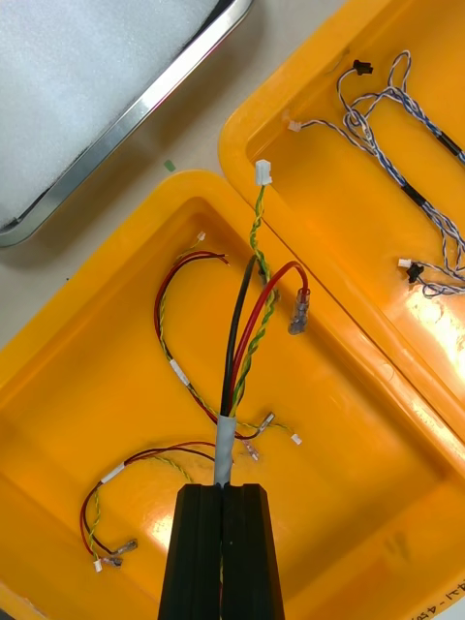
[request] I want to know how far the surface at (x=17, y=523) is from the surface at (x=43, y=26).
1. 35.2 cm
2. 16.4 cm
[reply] 1. 35.2 cm
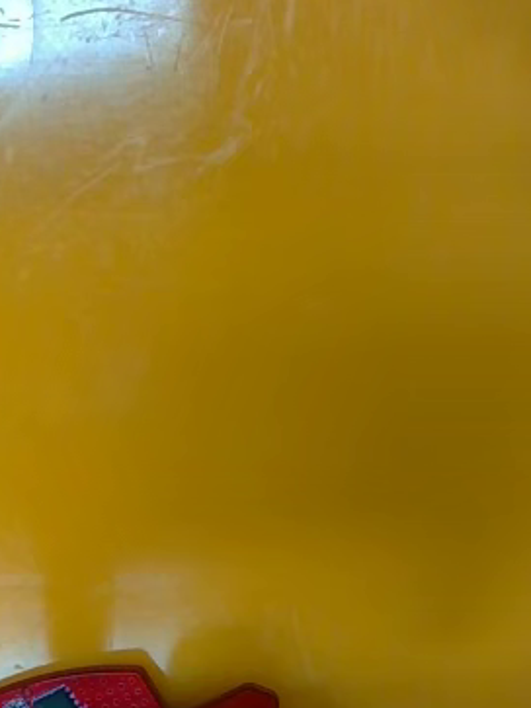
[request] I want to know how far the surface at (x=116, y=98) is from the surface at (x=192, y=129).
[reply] 1.0 cm
